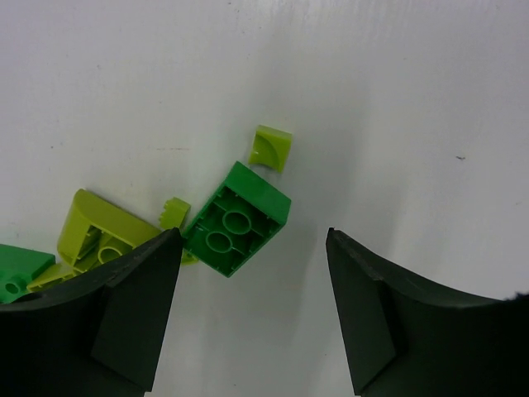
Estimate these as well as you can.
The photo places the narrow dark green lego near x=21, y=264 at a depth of 6.9 inches.
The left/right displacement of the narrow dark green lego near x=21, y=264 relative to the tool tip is 5.0 inches to the left.
